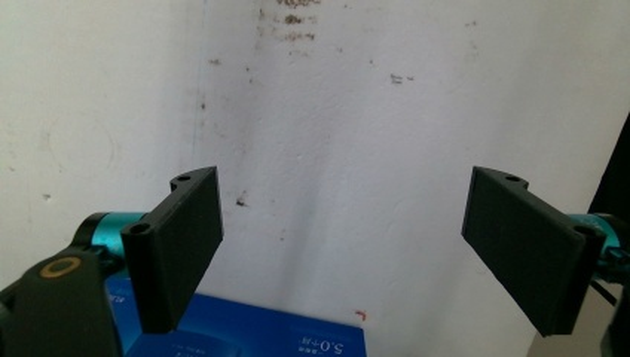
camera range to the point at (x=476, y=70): 21.7 centimetres.
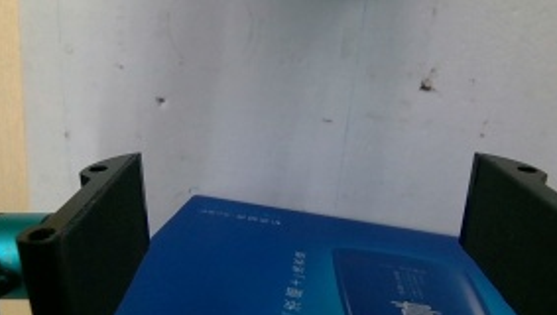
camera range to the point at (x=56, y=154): 27.6 centimetres.
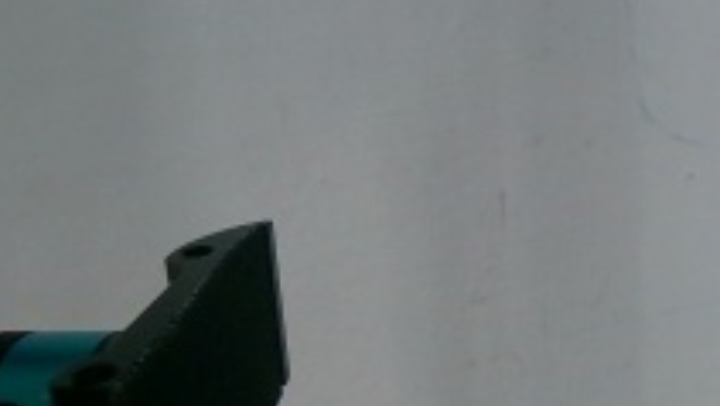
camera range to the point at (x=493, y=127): 29.2 centimetres.
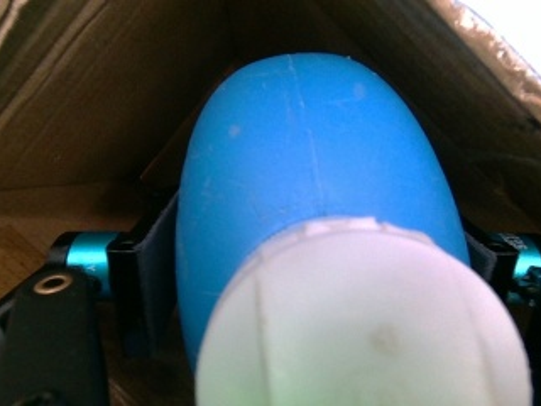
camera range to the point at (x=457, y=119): 7.6 centimetres.
